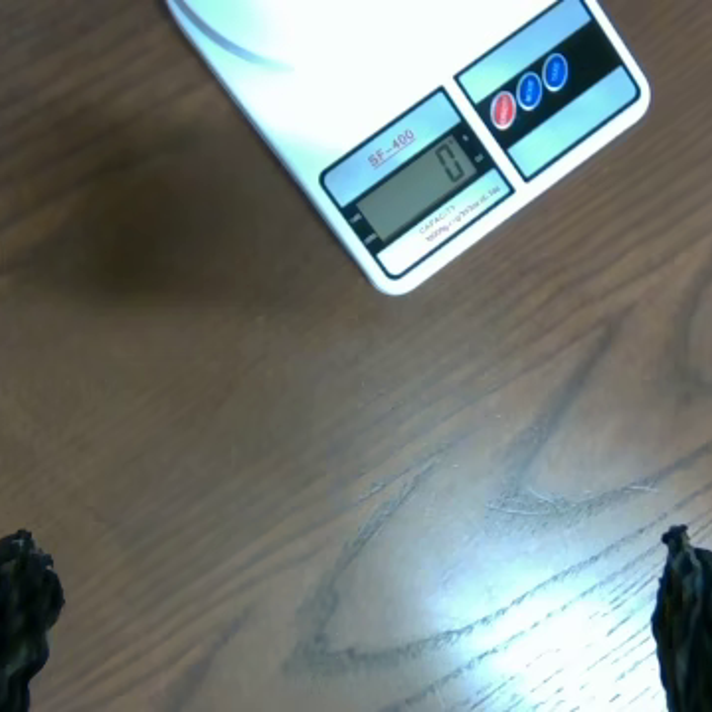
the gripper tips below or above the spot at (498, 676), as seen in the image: Above.
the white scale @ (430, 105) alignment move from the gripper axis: Right: 1.1 in, up: 1.9 in.
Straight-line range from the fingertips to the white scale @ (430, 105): 9.0 in.
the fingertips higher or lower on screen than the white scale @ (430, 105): Lower.
